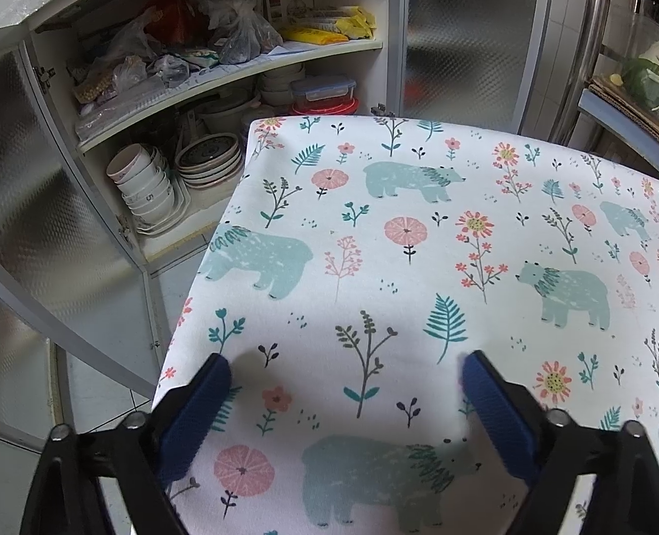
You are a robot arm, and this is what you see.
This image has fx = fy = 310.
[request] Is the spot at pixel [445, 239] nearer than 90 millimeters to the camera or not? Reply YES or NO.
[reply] NO.
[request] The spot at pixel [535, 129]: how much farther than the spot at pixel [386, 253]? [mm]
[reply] About 278 millimeters.
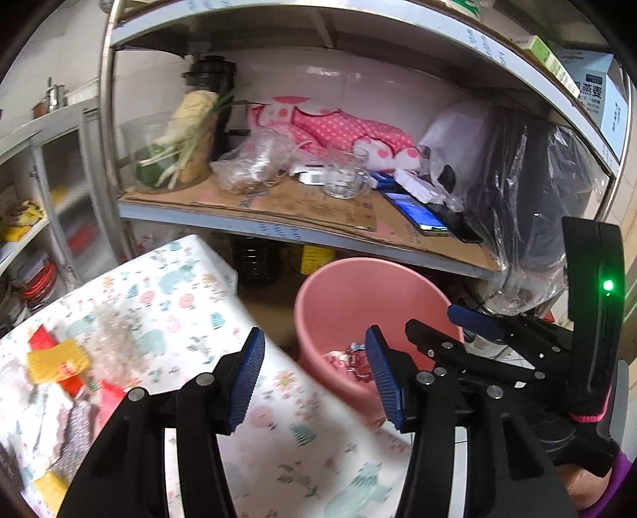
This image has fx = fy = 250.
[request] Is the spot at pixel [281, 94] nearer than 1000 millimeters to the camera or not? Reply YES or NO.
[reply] YES.
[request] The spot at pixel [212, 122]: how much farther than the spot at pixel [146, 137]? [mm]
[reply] About 70 millimeters.
